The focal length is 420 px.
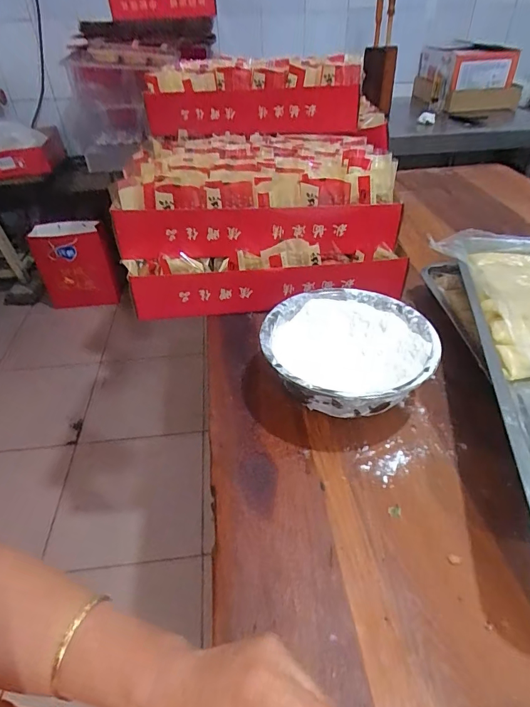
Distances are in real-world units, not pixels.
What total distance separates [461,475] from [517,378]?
14.8 cm

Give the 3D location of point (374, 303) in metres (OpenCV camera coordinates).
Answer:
(0.162, -0.074, 0.620)

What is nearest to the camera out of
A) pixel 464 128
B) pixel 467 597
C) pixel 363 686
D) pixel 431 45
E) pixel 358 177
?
pixel 363 686

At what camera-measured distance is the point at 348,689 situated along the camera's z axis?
329mm

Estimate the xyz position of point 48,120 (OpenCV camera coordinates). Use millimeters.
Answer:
(-851, -915, 1649)

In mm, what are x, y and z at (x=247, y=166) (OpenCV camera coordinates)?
(-30, -328, 735)

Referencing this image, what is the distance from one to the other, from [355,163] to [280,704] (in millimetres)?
718

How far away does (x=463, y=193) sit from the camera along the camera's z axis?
1114 mm

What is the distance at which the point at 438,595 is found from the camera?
1.243ft

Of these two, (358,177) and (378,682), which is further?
(358,177)

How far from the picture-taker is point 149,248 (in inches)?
31.82

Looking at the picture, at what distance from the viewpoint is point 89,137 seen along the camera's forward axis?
1.585 m

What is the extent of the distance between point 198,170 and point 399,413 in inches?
20.15

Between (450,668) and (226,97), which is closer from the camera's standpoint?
(450,668)

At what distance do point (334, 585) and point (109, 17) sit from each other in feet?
6.718

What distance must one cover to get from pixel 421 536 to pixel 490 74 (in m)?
1.865

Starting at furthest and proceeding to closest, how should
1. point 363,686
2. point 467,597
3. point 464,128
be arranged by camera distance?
point 464,128 > point 467,597 > point 363,686

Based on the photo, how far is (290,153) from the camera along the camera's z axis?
2.670 feet

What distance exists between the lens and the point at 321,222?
69.3 cm

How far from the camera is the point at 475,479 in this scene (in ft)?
1.543

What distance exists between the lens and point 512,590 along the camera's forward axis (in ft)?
1.259

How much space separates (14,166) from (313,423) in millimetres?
1908

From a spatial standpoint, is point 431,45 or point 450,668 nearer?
point 450,668
